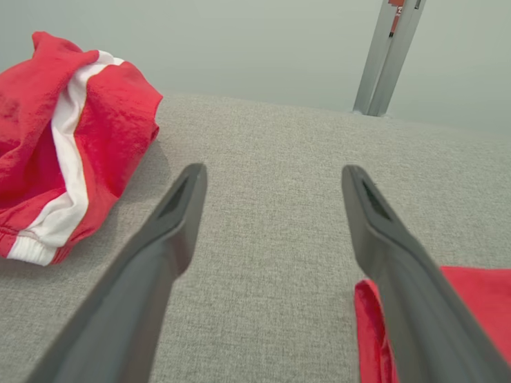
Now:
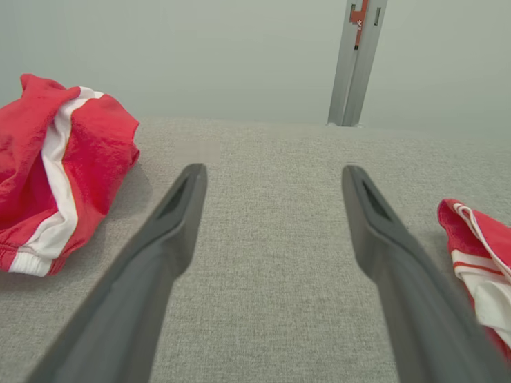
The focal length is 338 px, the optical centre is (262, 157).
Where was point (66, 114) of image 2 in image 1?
[81, 81]
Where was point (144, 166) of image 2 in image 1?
[163, 144]
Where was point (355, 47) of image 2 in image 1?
[390, 34]
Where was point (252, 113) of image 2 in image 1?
[274, 94]
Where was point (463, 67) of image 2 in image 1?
[505, 62]
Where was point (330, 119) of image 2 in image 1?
[356, 106]
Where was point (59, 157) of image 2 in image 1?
[71, 129]
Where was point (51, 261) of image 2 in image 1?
[55, 249]
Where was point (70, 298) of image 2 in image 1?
[74, 291]
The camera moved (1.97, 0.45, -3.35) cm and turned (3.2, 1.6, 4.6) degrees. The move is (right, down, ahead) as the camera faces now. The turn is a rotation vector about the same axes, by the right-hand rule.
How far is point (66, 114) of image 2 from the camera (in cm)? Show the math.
Same point in image 1: (81, 81)
Lens distortion: small
Corrected for the turn = (81, 81) rotated by (-3.2, -1.6, -4.6) degrees = (66, 115)
Shift in y = 115 - 114 = 1 px, too small to triangulate
Depth ≈ 25.2 cm
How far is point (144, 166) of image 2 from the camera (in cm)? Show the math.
Same point in image 1: (163, 144)
Lens distortion: small
Corrected for the turn = (163, 144) rotated by (-3.2, -1.6, -4.6) degrees = (153, 171)
Shift in x = 153 - 144 = 9 px, too small to triangulate
Depth ≈ 34.9 cm
